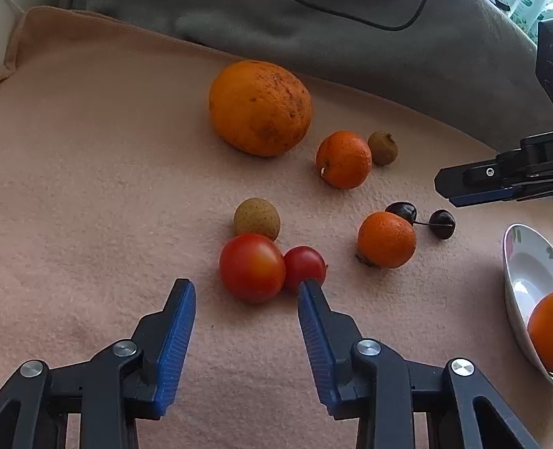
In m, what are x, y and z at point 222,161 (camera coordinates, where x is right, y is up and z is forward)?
(-0.035, 0.041, 0.205)

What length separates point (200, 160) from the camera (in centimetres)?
19.8

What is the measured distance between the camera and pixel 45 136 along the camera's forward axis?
0.530 ft

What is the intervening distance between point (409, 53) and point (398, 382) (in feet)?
1.02

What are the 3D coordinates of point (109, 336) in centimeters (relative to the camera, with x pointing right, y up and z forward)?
(-6.9, -4.9, 11.7)

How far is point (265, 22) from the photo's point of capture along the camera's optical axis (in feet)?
0.85

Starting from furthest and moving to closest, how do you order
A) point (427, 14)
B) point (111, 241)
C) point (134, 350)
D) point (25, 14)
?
point (427, 14) > point (25, 14) > point (111, 241) > point (134, 350)

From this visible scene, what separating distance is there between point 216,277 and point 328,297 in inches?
2.45

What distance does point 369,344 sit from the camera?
8.0 cm

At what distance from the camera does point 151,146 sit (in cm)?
19.1

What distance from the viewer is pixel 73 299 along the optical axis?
0.12 m

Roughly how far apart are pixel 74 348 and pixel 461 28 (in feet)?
1.33

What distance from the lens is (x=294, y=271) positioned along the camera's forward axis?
15.8 cm

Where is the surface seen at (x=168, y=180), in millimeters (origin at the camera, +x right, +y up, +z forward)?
(-63, 26, 180)

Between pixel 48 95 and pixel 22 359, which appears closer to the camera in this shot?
pixel 22 359

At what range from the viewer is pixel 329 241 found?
0.20 m

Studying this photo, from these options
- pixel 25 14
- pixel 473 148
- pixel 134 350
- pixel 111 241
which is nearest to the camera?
pixel 134 350

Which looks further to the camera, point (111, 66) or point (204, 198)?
point (111, 66)

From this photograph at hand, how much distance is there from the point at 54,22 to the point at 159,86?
12.3 centimetres

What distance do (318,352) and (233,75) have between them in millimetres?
174

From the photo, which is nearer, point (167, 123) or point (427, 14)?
point (167, 123)

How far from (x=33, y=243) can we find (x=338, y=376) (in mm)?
145

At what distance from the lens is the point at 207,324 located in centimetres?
13.8
